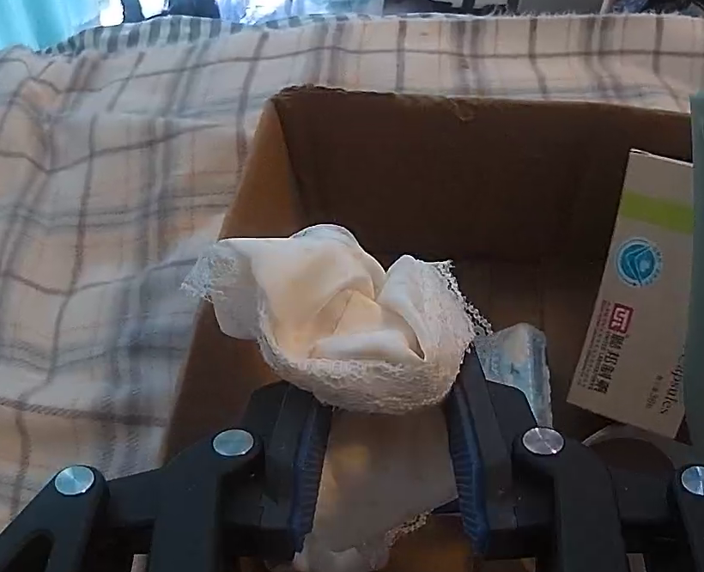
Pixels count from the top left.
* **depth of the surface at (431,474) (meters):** 0.113
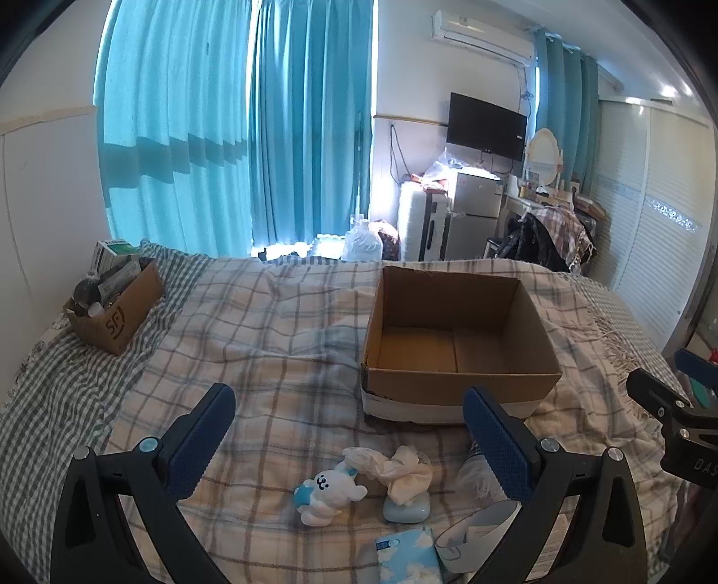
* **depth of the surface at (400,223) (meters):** 2.002
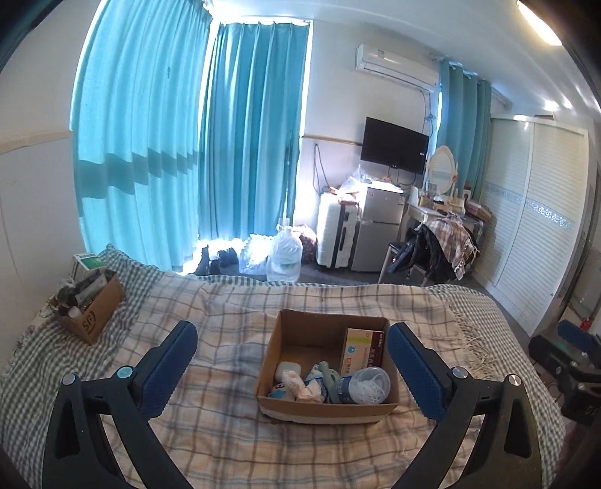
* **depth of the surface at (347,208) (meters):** 1.830
